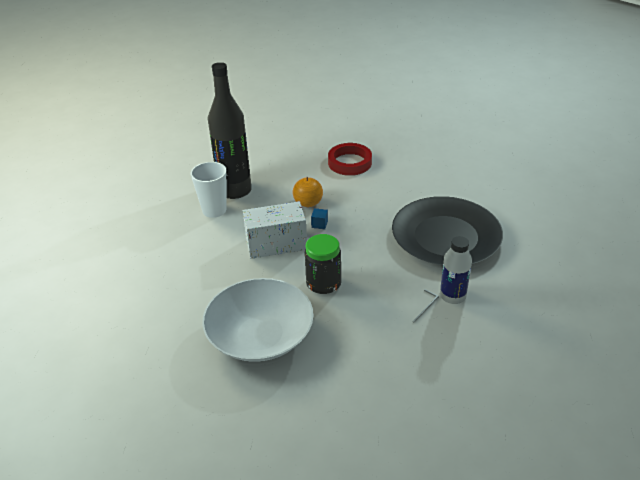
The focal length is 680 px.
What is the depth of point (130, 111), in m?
1.836
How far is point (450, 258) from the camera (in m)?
1.203
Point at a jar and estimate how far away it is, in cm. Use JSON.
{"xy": [323, 264], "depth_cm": 122.9}
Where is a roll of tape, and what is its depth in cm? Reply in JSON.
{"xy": [347, 167], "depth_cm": 156.6}
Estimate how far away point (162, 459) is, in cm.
102.5
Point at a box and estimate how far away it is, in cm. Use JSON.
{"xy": [275, 229], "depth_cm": 133.2}
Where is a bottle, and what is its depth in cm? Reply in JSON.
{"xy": [456, 271], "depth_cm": 120.5}
